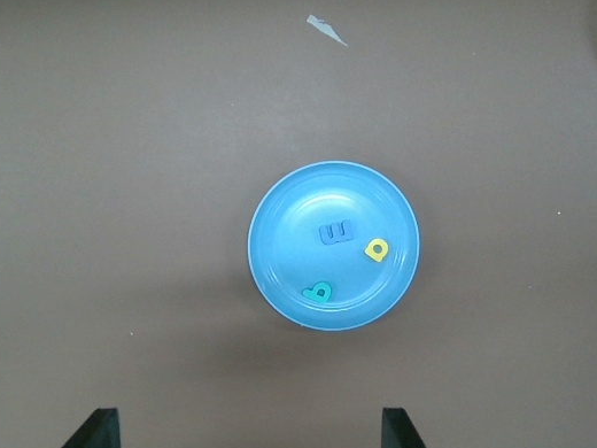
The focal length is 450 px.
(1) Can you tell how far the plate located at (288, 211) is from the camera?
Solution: approximately 20.7in
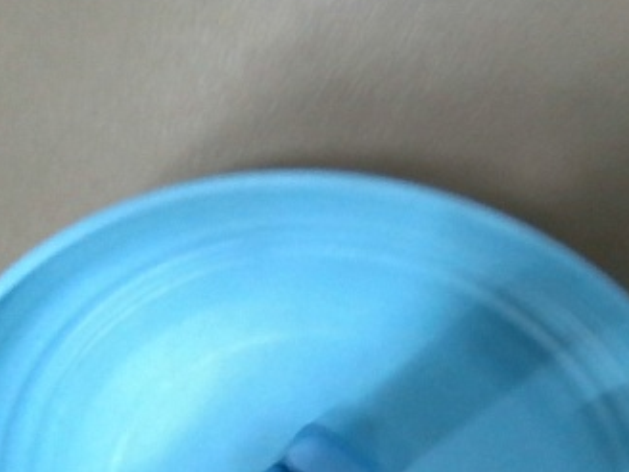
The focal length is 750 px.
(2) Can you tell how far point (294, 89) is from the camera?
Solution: approximately 6.7in
